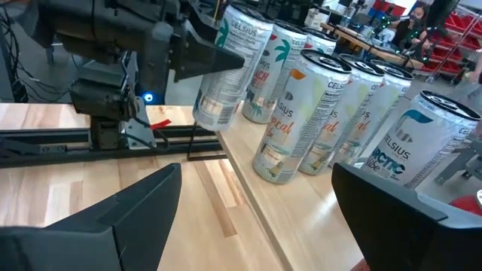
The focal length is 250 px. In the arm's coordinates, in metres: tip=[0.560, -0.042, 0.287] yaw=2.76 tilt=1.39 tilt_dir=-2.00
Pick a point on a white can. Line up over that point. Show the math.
White can: pixel (364, 83)
Going straight down, the gripper lands: below the image
Gap right in the image: about 0.122 m
Gap up in the image: about 0.168 m
Image right, in the arm's axes = (cos(yaw), sin(yaw)) = (cos(2.76), sin(2.76)) = (-0.928, 0.372)
Image up, in the arm's axes = (-sin(yaw), cos(yaw)) = (-0.372, -0.928)
Move = gap right * image right + gap up * image up = 0.122 * (-0.928, 0.372) + 0.168 * (-0.372, -0.928) = (-0.176, -0.111) m
New position = tip + move = (0.560, -0.042) + (-0.176, -0.111) = (0.384, -0.153) m
Length of the move = sqrt((-0.176)^2 + (-0.111)^2) = 0.208 m
Lined up already (within 0.02 m)? 0.208 >= 0.02, so no
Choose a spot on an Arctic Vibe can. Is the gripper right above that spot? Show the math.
Arctic Vibe can: pixel (434, 126)
Going straight down, the gripper lands: below the image
Gap right in the image: about 0.174 m
Gap up in the image: about 0.113 m
Image right, in the arm's axes = (cos(yaw), sin(yaw)) = (cos(2.76), sin(2.76)) = (-0.928, 0.372)
Image up, in the arm's axes = (-sin(yaw), cos(yaw)) = (-0.372, -0.928)
Move = gap right * image right + gap up * image up = 0.174 * (-0.928, 0.372) + 0.113 * (-0.372, -0.928) = (-0.204, -0.040) m
New position = tip + move = (0.560, -0.042) + (-0.204, -0.040) = (0.356, -0.082) m
Length of the move = sqrt((-0.204)^2 + (-0.040)^2) = 0.208 m
Lined up (within 0.02 m)? 0.208 >= 0.02, so no
